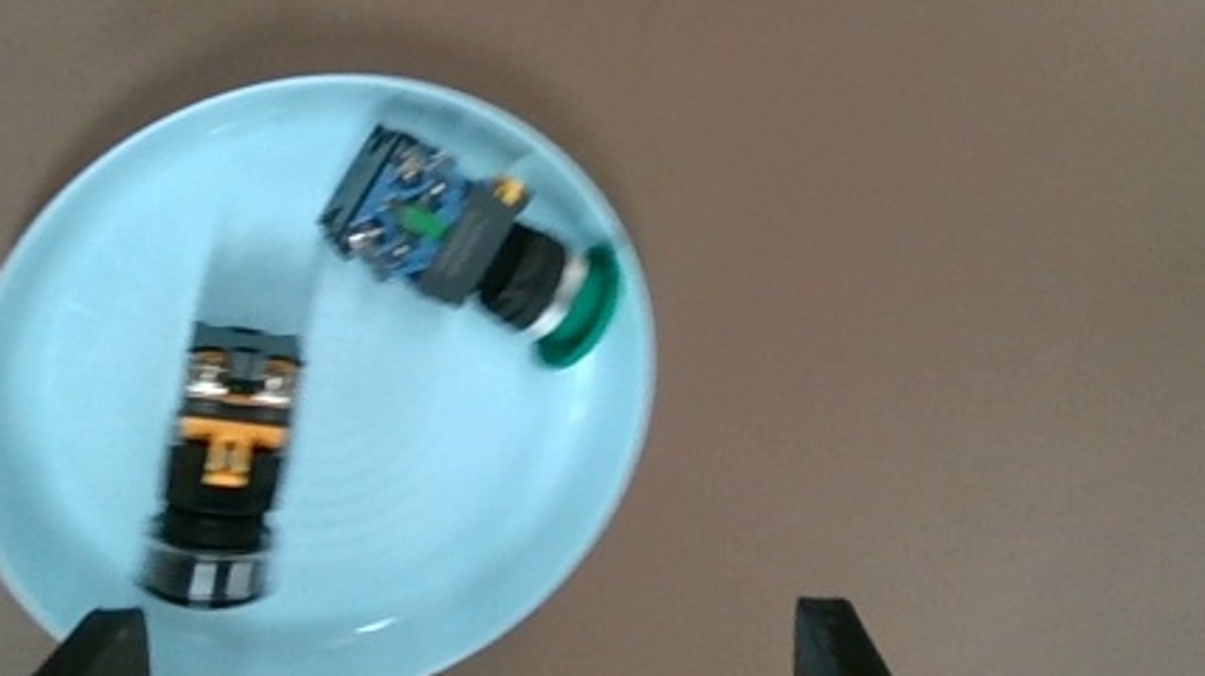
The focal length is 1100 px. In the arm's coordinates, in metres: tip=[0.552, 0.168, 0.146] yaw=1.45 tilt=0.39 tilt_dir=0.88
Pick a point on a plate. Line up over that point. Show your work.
Plate: pixel (460, 468)
Going straight down, the gripper lands at: (327, 287)
Gap right in the image: about 0.035 m
Gap up in the image: about -0.065 m
Image right, in the arm's axes = (cos(yaw), sin(yaw)) = (cos(1.45), sin(1.45)) = (0.121, 0.993)
Image up, in the arm's axes = (-sin(yaw), cos(yaw)) = (-0.993, 0.121)
Move = gap right * image right + gap up * image up = 0.035 * (0.121, 0.993) + (-0.065) * (-0.993, 0.121) = (0.069, 0.027) m
Target = tip + move = (0.552, 0.168) + (0.069, 0.027) = (0.621, 0.195) m
Length of the move = sqrt(0.069^2 + 0.027^2) = 0.074 m
Lined up to begin with (within 0.02 m)? 0.074 >= 0.02, so no
